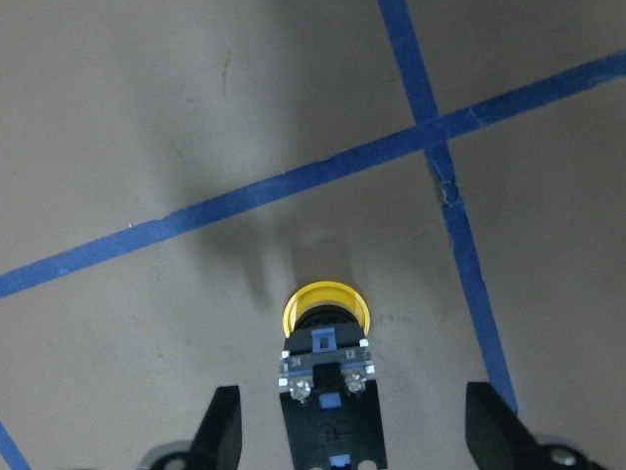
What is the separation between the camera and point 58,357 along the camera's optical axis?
0.706ft

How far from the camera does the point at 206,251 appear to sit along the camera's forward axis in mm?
202

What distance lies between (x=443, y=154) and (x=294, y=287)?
0.087 metres

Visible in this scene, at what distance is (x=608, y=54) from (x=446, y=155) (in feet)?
0.242

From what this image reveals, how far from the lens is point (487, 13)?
178 mm

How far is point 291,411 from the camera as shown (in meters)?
0.139

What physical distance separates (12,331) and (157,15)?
0.155 meters

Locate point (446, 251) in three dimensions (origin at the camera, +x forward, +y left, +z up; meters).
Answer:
(0.204, -0.059, -0.007)

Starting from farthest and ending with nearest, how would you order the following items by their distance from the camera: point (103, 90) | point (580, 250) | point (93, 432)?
point (93, 432)
point (580, 250)
point (103, 90)

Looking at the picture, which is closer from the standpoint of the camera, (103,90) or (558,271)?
(103,90)

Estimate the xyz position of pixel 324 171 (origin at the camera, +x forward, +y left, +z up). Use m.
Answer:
(0.193, -0.005, 0.027)

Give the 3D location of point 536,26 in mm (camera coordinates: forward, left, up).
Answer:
(179, -87, 82)

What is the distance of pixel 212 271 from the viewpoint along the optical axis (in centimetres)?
20.5

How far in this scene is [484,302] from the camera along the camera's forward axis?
211mm

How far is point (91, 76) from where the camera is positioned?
0.182 m

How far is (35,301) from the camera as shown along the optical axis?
0.207m

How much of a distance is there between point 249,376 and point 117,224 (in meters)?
0.092

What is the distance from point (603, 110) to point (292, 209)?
135 mm

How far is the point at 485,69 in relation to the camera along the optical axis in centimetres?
18.3

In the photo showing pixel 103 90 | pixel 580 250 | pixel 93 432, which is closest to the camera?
pixel 103 90

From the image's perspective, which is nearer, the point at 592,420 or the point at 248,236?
the point at 248,236

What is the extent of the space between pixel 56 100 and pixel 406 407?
207 mm

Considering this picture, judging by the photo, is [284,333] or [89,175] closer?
[89,175]
